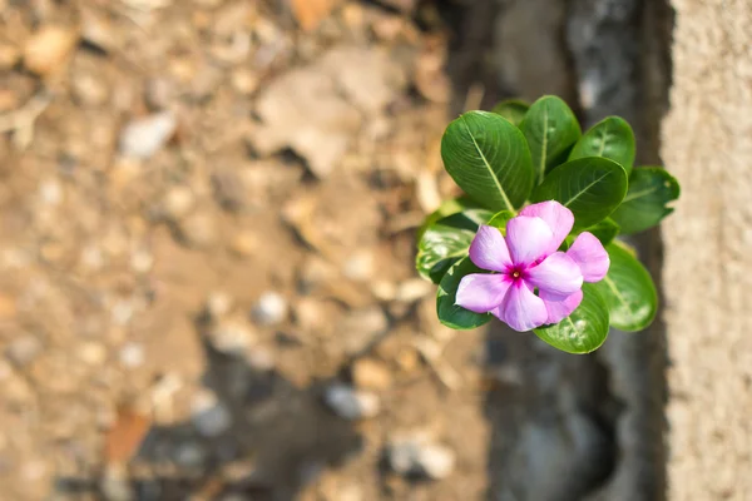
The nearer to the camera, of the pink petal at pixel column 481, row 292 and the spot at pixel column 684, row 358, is the pink petal at pixel column 481, row 292.
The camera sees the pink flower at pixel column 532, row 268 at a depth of 27.1 centimeters.
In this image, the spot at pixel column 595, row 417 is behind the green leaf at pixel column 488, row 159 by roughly 12.4 centimeters.
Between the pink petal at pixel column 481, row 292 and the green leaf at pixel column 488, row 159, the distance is 4.1 centimeters.
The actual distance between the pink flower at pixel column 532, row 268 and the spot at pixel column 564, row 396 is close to 16.3 centimeters.
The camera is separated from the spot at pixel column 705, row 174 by 36.3 centimeters.
